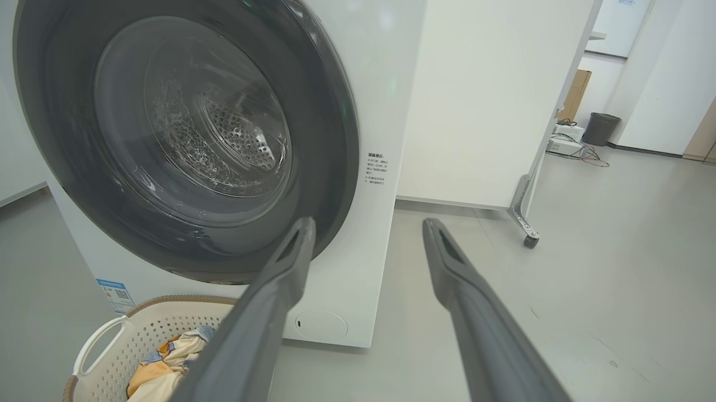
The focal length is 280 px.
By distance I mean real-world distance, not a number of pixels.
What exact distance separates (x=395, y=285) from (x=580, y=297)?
568mm

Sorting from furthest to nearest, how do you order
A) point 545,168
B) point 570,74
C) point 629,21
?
point 629,21 → point 545,168 → point 570,74

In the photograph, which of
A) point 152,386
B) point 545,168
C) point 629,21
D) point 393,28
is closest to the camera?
point 393,28

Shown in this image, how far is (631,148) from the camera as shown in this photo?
2.469 m

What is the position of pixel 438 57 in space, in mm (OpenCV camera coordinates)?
(258, -510, 859)

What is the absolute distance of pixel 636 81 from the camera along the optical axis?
2.277m

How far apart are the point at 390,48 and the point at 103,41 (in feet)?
1.167

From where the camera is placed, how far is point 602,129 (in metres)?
2.492

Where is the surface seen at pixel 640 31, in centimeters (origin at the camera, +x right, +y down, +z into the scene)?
(245.9, -162.8, 221.0)

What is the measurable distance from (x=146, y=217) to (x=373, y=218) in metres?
0.355

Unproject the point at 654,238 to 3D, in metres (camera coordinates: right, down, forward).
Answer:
(1.317, 0.084, 1.154)

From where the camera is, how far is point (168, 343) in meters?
0.506

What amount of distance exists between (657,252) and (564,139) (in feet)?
5.079

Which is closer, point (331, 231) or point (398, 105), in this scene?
point (398, 105)

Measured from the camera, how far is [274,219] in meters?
0.411

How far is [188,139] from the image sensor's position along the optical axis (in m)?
0.427

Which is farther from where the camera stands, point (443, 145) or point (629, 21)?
point (629, 21)

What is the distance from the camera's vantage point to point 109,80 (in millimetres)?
365

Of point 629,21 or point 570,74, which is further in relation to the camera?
point 629,21

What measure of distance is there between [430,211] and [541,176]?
3.317 ft

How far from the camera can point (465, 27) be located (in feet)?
2.656

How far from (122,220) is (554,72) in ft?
3.867

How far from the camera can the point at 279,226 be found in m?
0.405
